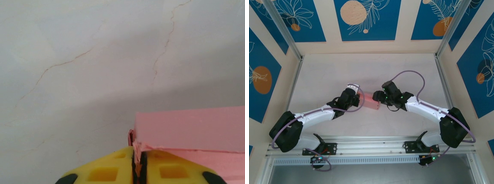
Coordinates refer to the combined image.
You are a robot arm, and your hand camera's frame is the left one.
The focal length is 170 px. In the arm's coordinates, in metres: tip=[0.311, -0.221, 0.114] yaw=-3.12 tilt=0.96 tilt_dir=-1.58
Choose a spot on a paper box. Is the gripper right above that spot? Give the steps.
Paper box: pixel (205, 127)
Going straight down, the gripper lands at: (140, 155)
Error right in the image: about 0.035 m
Error up in the image: about 0.012 m
Image right, in the arm's axes = (cos(yaw), sin(yaw)) = (cos(-3.12), sin(-3.12)) = (-1.000, -0.022)
Image up, in the arm's axes = (-sin(yaw), cos(yaw)) = (0.022, -1.000)
Move = error right * image right + error up * image up = 0.035 * (-1.000, -0.022) + 0.012 * (0.022, -1.000) = (-0.035, -0.013) m
Goal = tip + move = (0.311, -0.221) + (-0.035, -0.013) = (0.276, -0.234) m
Length of the move = sqrt((-0.035)^2 + (-0.013)^2) = 0.037 m
Lined up (within 0.02 m)? 0.037 >= 0.02, so no
